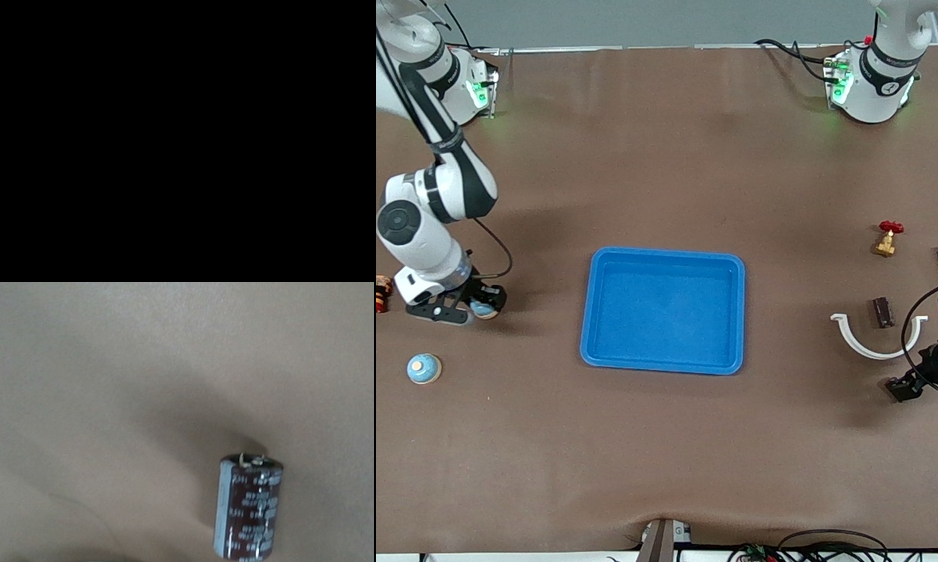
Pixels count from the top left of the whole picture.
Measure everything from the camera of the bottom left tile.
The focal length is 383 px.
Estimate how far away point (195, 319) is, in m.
0.179
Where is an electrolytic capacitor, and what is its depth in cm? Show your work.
Location: (249, 507)
Endpoints: (217, 506), (275, 511)
Span in the image = √((275 − 217)² + (511 − 506)²) = 58 px
Real span ≈ 2.8 cm
Distance from the camera = focal length × real span / span in the image = 383 × 2.8 / 58 = 18.5 cm
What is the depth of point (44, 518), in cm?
20.5
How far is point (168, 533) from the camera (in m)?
0.206
